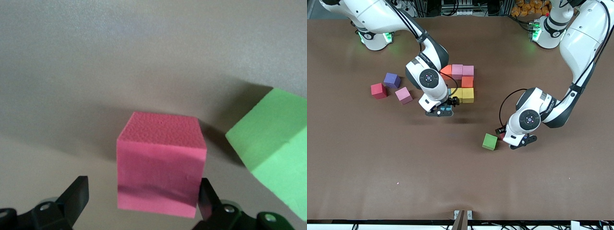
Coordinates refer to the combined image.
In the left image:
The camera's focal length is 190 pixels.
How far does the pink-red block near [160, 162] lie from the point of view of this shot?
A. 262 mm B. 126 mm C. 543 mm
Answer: B
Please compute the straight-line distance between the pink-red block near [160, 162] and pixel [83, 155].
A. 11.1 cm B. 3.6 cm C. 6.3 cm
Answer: A
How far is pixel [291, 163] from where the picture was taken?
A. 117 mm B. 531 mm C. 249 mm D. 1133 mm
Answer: A
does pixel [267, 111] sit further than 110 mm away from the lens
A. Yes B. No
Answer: A
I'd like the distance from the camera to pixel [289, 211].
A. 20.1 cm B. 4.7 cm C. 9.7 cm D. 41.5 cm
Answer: A
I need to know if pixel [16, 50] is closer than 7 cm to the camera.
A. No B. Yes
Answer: A
